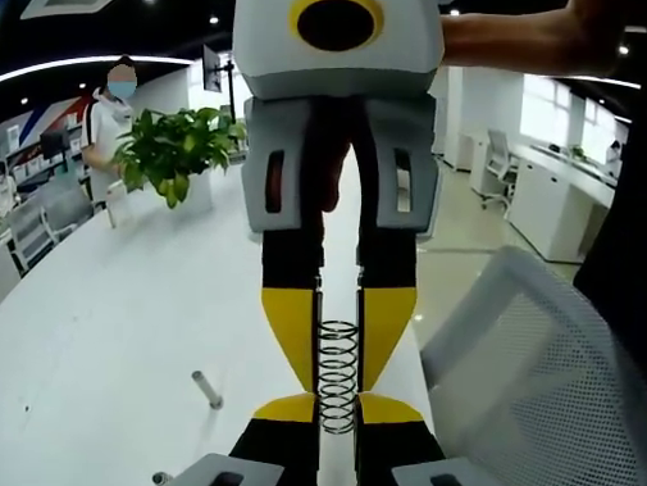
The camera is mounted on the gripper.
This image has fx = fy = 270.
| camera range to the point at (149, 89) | 4444 mm |
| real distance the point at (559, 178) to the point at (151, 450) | 2528 mm |
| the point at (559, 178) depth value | 1488 mm |
